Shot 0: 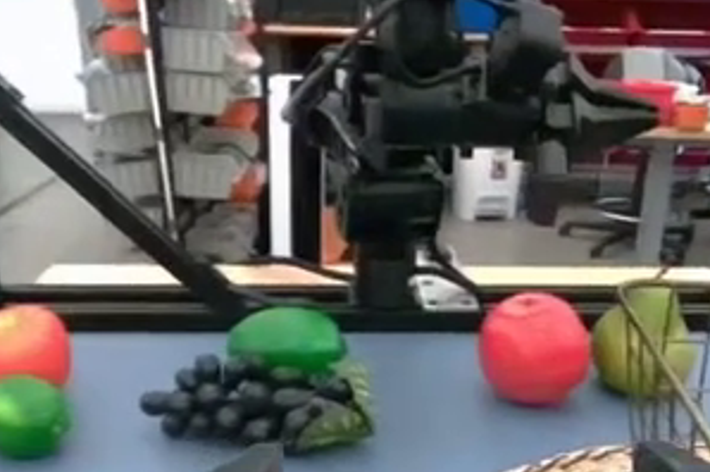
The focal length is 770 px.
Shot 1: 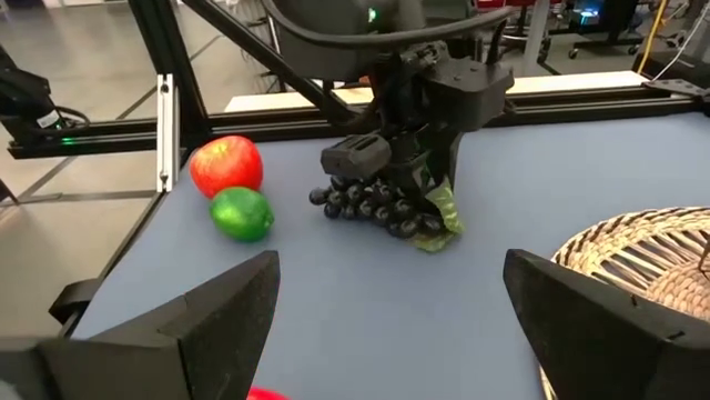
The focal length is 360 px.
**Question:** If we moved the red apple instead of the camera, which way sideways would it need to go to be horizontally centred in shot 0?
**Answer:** left

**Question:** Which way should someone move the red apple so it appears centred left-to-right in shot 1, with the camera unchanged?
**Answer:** right

